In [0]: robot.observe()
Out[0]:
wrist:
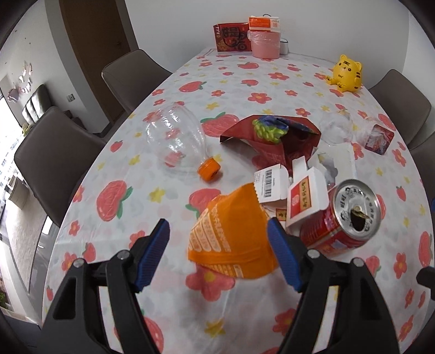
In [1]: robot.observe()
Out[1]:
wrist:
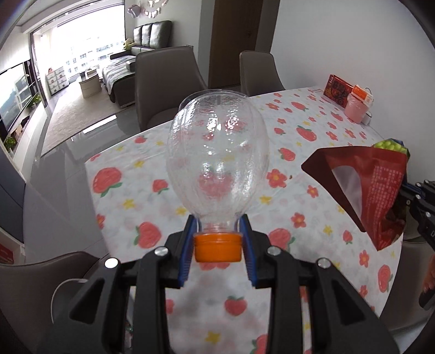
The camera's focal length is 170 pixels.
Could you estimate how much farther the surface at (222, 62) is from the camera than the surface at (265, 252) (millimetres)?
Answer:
1969 mm.
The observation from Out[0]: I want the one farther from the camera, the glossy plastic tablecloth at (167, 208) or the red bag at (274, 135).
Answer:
The glossy plastic tablecloth.
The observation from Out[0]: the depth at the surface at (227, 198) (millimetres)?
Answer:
130 mm.
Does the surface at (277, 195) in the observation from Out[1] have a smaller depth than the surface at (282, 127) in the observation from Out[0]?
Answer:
No.
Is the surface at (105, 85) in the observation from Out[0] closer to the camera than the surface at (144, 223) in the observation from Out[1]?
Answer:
No.
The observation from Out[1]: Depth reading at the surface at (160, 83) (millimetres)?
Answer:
859 mm.
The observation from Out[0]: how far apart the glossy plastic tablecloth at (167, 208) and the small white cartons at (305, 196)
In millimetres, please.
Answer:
176 mm.
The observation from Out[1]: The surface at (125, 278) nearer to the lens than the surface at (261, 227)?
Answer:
Yes.
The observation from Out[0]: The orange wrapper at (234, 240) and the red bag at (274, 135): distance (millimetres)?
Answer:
114 mm.
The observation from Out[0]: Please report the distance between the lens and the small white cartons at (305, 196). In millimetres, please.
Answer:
137 mm.
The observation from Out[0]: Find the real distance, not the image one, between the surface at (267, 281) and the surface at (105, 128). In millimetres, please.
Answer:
2330 mm.
